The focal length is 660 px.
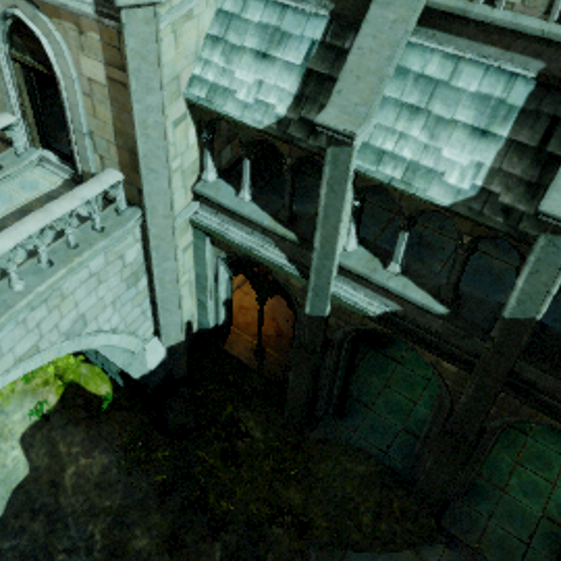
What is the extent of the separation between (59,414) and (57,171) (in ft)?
21.7

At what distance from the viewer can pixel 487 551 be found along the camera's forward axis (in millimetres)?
16180

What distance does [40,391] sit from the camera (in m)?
17.1

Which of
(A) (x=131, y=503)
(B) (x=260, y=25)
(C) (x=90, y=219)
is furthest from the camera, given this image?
(A) (x=131, y=503)

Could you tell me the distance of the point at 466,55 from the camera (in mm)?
10202

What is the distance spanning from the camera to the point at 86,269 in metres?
12.4

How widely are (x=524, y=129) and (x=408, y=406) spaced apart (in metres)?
9.60

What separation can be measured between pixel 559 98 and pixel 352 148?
111 inches

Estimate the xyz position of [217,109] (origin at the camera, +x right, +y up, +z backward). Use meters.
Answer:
(-1.14, 3.10, -11.70)

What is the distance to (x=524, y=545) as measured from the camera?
16.4m

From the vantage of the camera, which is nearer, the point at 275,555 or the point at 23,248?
the point at 23,248

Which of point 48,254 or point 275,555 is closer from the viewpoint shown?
point 48,254

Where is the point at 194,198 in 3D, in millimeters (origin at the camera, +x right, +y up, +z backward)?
(-1895, 1802, -14276)

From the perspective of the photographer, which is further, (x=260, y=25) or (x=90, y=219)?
(x=90, y=219)

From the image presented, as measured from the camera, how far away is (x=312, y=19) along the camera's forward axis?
35.7ft

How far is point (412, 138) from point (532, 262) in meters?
2.41

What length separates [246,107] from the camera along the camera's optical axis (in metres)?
11.5

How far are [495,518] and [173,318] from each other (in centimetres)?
819

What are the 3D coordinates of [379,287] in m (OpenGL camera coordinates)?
(1.67, -0.05, -12.79)

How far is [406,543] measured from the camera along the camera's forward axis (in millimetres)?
16208

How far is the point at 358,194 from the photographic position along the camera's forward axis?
11.8 meters

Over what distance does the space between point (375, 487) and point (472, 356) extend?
17.2ft

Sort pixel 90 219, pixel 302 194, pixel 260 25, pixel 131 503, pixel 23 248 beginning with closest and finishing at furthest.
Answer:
pixel 260 25, pixel 23 248, pixel 90 219, pixel 302 194, pixel 131 503
